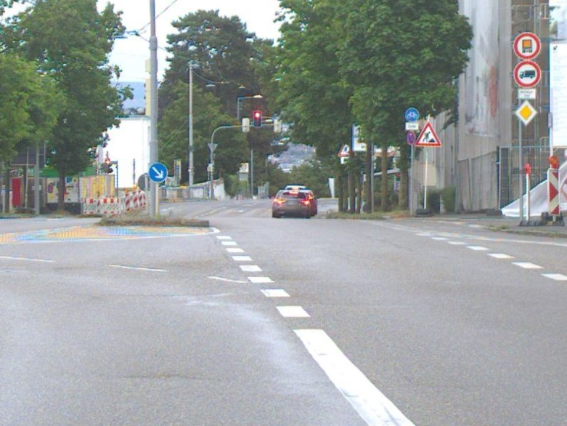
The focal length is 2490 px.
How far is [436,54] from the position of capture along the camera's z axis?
75.9m

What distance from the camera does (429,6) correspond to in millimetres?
75853

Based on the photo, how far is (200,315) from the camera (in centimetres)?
2237

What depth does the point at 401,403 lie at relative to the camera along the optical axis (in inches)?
582

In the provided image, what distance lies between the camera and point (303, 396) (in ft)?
50.1

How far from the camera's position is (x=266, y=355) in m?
18.5
